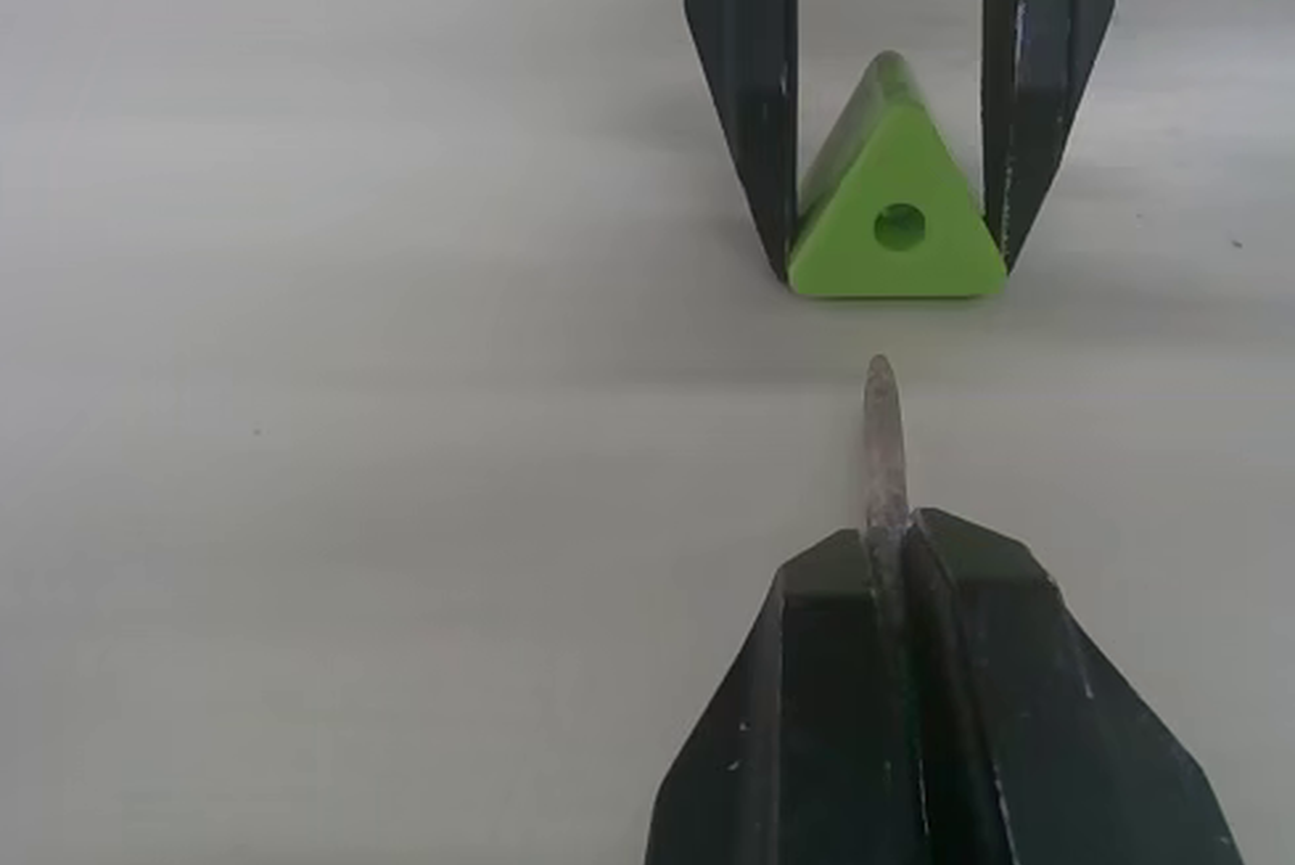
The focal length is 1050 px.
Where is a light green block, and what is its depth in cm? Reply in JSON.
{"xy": [889, 218], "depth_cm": 15.3}
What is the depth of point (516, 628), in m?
0.113
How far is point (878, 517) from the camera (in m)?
0.121
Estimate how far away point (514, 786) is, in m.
0.101
